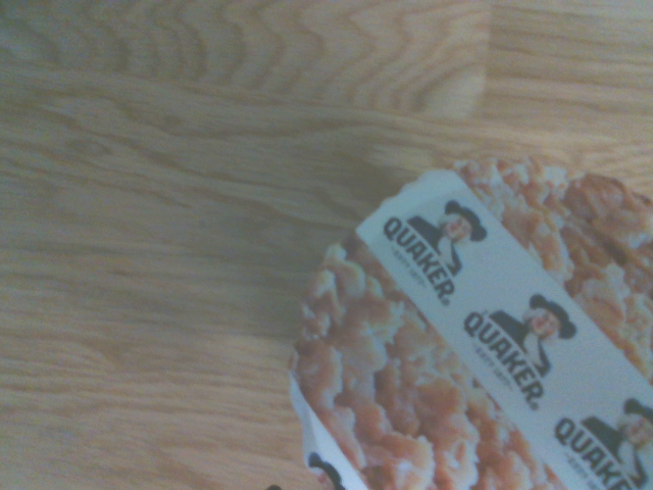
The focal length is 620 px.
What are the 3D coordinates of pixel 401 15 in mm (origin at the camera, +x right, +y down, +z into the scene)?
(31, -95, 263)

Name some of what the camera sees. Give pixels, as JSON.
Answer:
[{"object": "printed lid", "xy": [480, 338]}]

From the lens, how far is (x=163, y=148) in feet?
0.825

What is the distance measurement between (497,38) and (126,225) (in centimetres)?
16.9

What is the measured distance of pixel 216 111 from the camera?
0.255 meters

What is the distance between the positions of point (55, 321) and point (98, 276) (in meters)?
0.022

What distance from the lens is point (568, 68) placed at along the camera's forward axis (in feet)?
0.832

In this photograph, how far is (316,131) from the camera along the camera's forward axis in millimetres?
251

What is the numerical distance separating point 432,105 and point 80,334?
16.3 cm

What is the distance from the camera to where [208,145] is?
25.1 centimetres

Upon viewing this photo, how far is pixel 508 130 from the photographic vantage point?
247 mm

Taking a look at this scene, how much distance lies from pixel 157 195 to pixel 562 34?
0.178 metres

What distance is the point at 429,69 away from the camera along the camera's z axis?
10.08 inches

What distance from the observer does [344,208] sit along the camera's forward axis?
0.242 meters

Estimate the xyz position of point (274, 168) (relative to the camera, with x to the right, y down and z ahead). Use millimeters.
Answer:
(-21, -28, 247)
